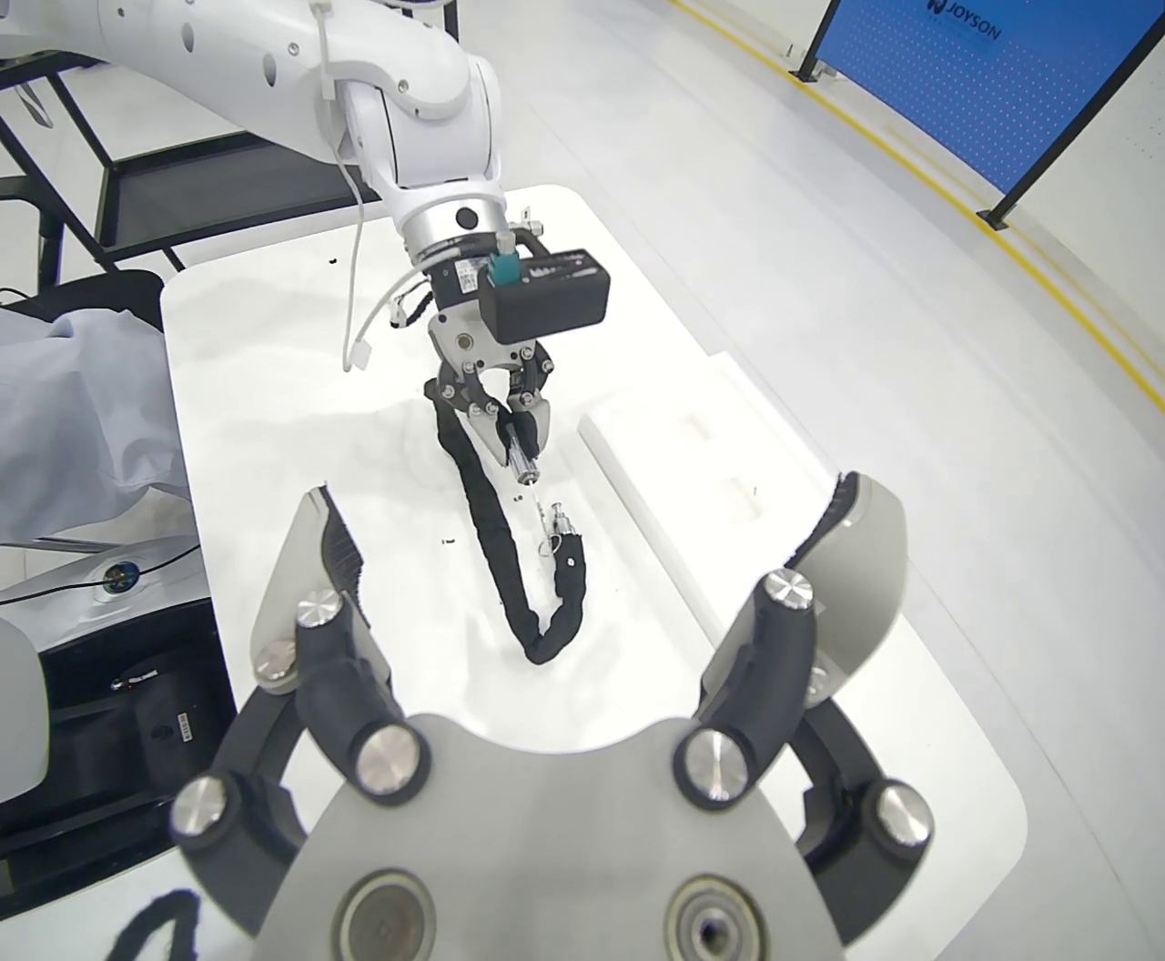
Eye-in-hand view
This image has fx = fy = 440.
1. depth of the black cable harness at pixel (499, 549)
415 millimetres
